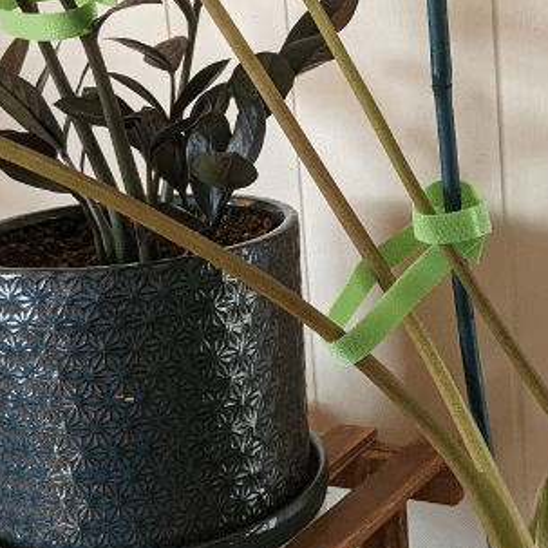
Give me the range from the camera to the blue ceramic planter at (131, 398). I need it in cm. 70.9 centimeters
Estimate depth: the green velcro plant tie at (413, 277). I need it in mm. 651 millimeters
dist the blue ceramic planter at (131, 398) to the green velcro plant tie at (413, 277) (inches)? 5.8 inches
